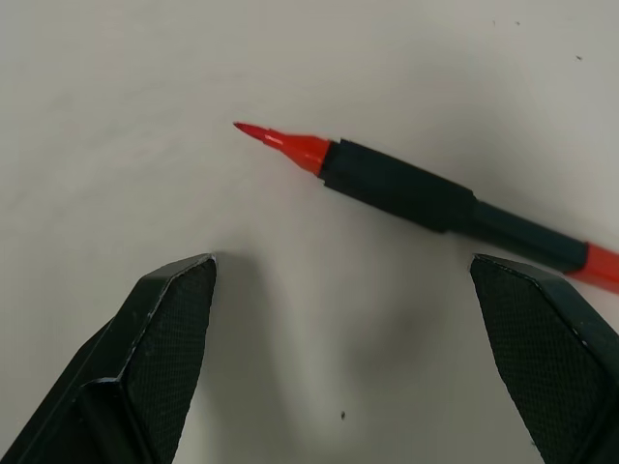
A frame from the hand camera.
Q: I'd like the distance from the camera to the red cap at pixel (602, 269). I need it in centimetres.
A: 11.0 centimetres.
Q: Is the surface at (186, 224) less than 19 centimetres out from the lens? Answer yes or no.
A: Yes.
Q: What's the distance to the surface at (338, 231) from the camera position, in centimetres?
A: 11.0 centimetres.
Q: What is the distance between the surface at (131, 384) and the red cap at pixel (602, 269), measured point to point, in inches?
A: 4.9 inches.
